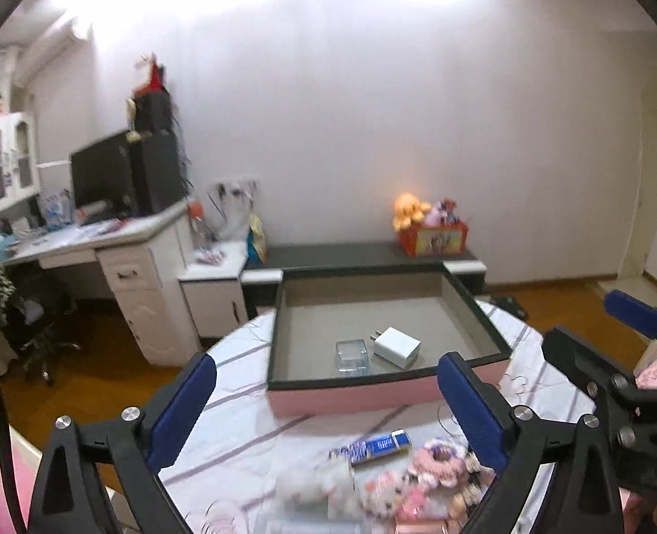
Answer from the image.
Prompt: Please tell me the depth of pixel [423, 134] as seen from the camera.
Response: approx. 122.5 centimeters

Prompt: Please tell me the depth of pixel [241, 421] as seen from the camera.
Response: approx. 25.2 centimeters

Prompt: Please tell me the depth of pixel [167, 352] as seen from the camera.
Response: approx. 111.7 centimeters

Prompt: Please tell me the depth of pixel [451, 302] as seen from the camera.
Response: approx. 40.7 centimeters

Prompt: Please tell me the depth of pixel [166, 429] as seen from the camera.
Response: approx. 6.2 centimeters

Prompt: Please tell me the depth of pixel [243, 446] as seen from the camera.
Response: approx. 22.4 centimeters

